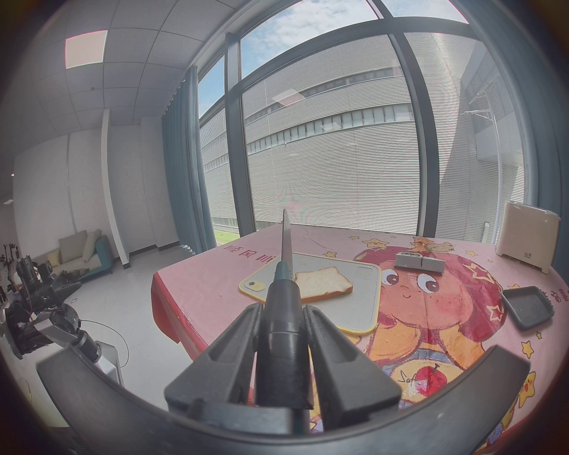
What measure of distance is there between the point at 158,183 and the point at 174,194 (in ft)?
2.300

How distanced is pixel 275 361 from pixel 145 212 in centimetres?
366.9

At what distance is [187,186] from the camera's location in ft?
5.690

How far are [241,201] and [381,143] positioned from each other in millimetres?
1238

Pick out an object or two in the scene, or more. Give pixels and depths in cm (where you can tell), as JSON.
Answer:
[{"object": "knife", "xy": [285, 246]}, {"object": "toaster", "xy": [525, 234]}, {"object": "bread", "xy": [322, 281], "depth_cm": 26.9}, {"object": "dark square tray", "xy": [525, 307]}]

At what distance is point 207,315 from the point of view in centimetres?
21.9

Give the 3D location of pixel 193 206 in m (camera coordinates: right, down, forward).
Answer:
(-1.170, -0.277, 1.793)

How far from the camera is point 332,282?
263mm

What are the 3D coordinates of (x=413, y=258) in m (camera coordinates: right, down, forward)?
(0.285, 0.068, 0.276)

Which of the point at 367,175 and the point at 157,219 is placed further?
the point at 157,219

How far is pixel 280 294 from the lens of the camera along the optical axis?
0.261 ft

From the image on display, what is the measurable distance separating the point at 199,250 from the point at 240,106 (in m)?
1.793

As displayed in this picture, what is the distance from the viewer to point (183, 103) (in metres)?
1.449

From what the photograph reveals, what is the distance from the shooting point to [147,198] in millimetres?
2346

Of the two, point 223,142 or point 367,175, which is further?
point 223,142

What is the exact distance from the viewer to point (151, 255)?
8.045 feet

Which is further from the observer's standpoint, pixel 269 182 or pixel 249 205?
pixel 249 205

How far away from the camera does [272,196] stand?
1.380 metres
